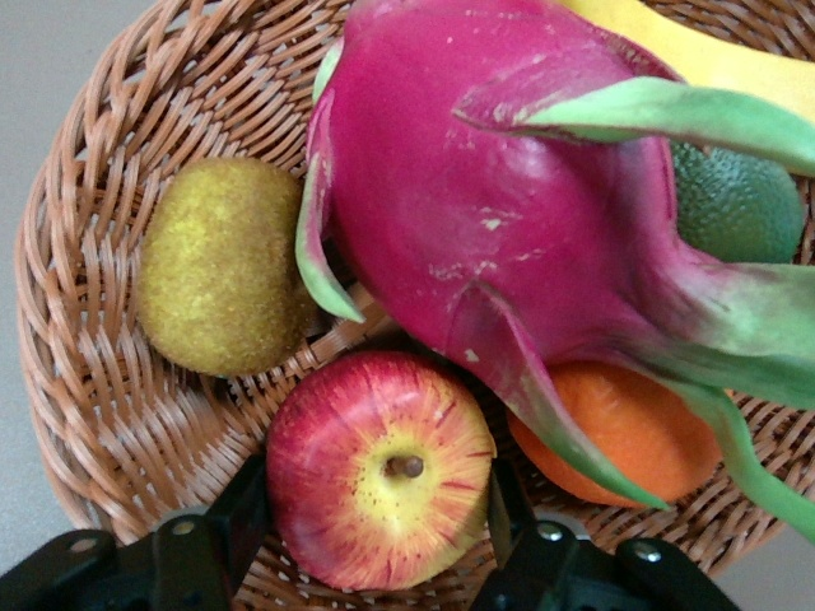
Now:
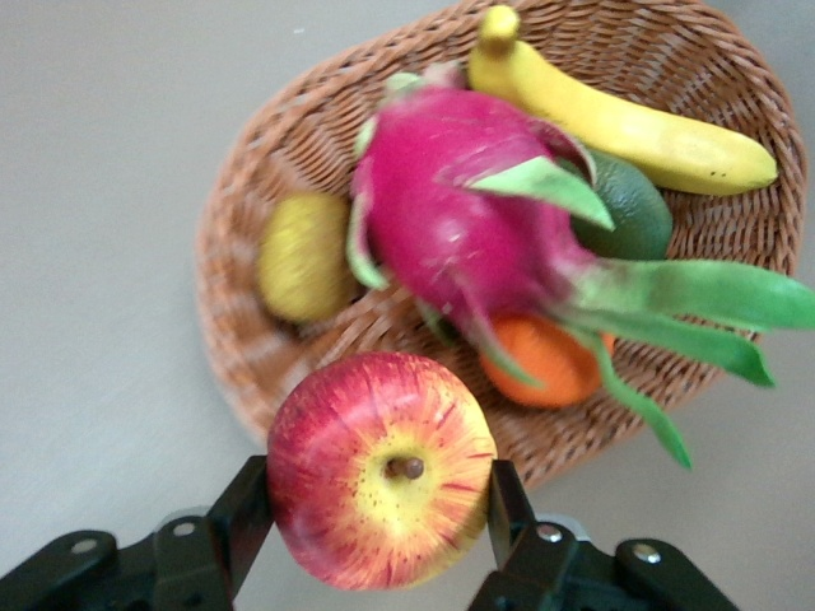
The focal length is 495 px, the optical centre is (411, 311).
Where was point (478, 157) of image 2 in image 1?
[533, 72]
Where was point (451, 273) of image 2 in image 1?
[485, 289]
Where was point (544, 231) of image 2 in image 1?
[650, 214]
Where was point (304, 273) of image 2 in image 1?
[219, 294]
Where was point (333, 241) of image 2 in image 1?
[269, 240]
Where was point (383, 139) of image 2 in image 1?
[356, 58]
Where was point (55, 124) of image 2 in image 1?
out of view
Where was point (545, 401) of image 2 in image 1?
[627, 501]
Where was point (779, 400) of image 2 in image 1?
out of view
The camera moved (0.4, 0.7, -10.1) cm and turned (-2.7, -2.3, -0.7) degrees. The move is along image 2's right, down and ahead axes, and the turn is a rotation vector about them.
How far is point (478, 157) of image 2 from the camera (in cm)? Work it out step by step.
In image 1: (533, 72)
Lens distortion: small
Without the rotation = (533, 72) rotated by (2.7, 2.3, 0.7) degrees = (561, 41)
Shift in y = 41 − 157 = -116 px
Pixels from centre = 41 − 311 = -270 px
Depth = (focal length × move down − pixels from centre × move ahead) / shift = (495 × 0.7 − (-270) × (-10.1)) / (-116) = (346.5 − 2727) / (-116) = -2380.5 / (-116) = 20.5 cm
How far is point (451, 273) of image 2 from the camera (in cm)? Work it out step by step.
In image 1: (485, 289)
Lens distortion: small
Without the rotation = (485, 289) rotated by (2.7, 2.3, 0.7) degrees = (506, 266)
Shift in x = 506 − 451 = 55 px
Pixels from centre = 506 − 411 = 95 px
Depth = (focal length × move right − pixels from centre × move ahead) / shift = (495 × 0.4 − 95 × (-10.1)) / 55 = (198 − (-959.5)) / 55 = 1157.5 / 55 = 21.0 cm
